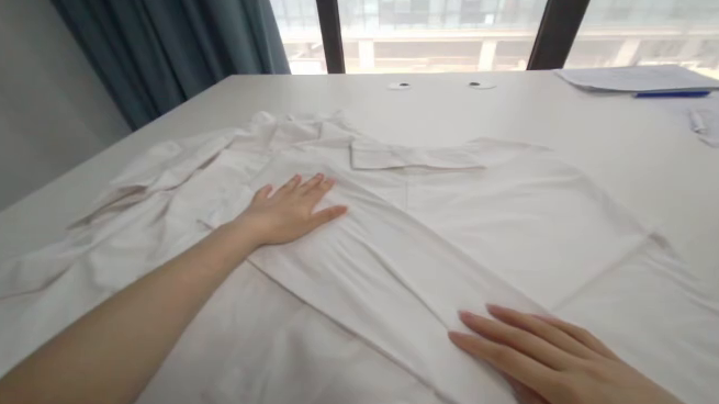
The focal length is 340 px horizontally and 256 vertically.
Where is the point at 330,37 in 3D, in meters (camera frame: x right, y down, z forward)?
(-0.102, -0.791, 1.232)

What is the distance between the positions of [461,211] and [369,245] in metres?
0.122

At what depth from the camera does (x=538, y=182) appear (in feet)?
1.432

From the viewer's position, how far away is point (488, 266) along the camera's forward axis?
326mm

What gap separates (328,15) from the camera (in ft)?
3.880

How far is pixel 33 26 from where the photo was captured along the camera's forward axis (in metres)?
1.024

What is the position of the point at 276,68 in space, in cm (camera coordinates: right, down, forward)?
(-28.8, -62.4, 120.5)

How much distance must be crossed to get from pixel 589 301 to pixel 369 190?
0.900 feet

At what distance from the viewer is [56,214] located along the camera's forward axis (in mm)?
411

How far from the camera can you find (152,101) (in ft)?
4.203

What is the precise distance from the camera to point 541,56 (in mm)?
1198

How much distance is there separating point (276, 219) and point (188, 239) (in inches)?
3.94

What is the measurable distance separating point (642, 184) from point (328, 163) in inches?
16.26

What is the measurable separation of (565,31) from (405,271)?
4.416 feet

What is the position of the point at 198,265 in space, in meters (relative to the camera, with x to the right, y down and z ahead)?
(-0.130, 0.068, 0.282)

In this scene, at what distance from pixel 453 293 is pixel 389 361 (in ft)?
0.303

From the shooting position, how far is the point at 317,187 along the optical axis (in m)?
0.453

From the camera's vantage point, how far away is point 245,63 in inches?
45.80
